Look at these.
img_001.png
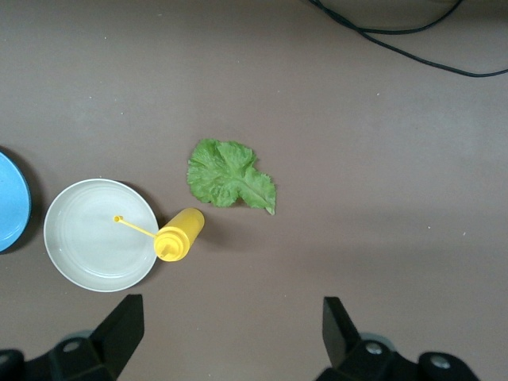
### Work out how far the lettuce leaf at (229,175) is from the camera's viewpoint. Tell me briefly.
Estimated at 20.6 inches.

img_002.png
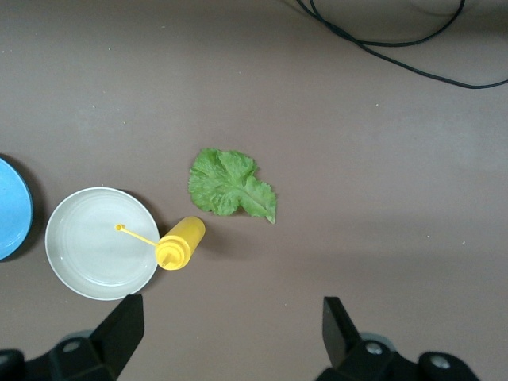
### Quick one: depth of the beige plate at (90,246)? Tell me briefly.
It's about 21.4 inches away.

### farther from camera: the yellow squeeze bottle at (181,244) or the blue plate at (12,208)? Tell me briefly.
I'd go with the blue plate.

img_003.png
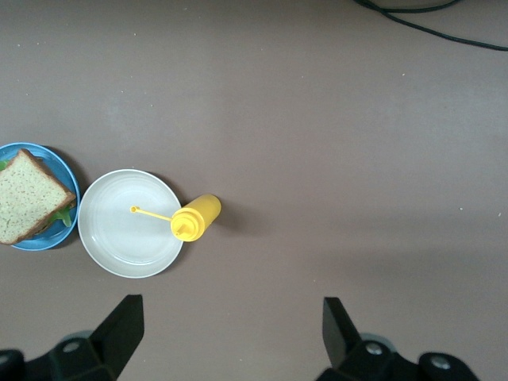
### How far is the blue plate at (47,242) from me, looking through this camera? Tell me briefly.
Estimated at 22.4 inches.

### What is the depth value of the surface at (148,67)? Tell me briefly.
Depth: 20.8 inches.

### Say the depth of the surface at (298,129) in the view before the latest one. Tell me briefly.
Depth: 20.6 inches.

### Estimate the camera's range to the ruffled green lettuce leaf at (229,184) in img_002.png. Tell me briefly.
It's 20.8 inches away.

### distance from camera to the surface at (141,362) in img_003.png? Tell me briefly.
Close to 24.0 inches.

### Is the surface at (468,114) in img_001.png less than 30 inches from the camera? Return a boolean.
true

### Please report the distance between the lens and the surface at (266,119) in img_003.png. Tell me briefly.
I'd say 20.7 inches.

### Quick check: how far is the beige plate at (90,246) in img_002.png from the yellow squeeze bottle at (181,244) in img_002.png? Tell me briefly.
9.5 inches

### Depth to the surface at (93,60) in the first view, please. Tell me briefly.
I'd estimate 19.9 inches.

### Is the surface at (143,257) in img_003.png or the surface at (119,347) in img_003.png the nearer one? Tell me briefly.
The surface at (119,347) in img_003.png is nearer the lens.

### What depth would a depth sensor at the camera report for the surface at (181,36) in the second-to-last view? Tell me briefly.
Its depth is about 19.9 inches.

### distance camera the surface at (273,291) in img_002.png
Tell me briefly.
About 21.9 inches from the camera.

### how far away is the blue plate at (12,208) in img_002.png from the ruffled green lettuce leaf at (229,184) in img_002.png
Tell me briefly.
approx 15.0 inches

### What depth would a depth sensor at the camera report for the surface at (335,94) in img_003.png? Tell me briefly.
Maybe 20.1 inches.

